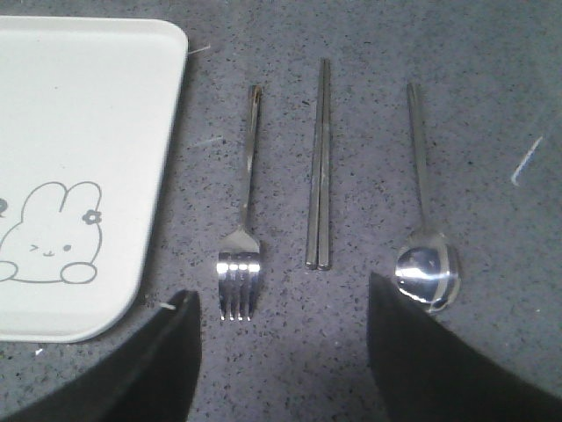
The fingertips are 12 centimetres off the work surface.
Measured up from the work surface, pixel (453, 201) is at 0 centimetres.
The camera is 24 centimetres above the work surface.
